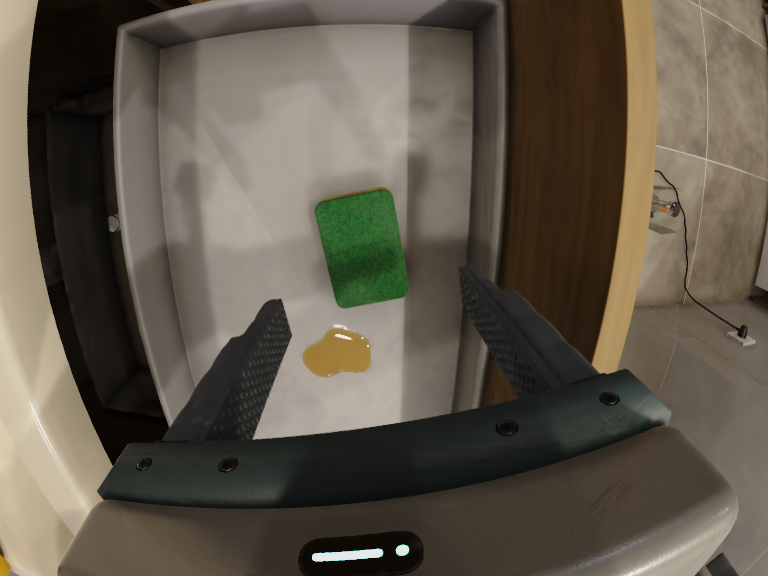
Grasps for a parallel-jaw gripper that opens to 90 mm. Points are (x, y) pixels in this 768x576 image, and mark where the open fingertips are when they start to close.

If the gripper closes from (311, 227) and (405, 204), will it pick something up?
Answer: Yes

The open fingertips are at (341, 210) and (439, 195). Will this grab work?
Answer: No

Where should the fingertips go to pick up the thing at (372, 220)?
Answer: [[316, 254], [411, 235]]

